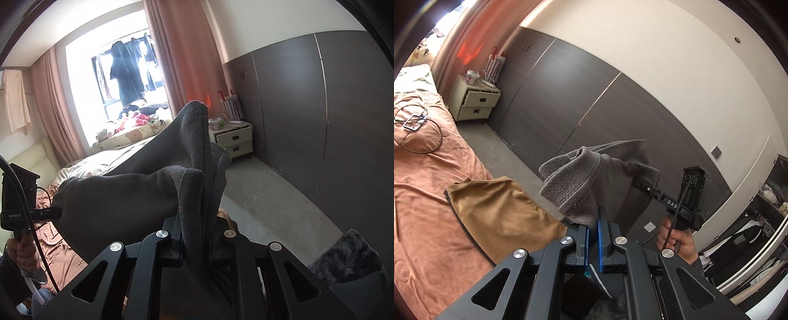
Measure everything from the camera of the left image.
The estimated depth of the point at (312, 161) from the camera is 32.6 inches.
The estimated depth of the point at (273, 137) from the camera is 48.4 inches.
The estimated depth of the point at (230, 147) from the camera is 69.9 inches.
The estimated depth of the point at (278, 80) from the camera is 34.5 inches.
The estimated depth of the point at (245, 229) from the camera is 35.9 inches.
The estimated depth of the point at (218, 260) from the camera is 2.7 inches.
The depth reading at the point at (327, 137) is 24.7 inches.
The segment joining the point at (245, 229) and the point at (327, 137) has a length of 29.9 inches.
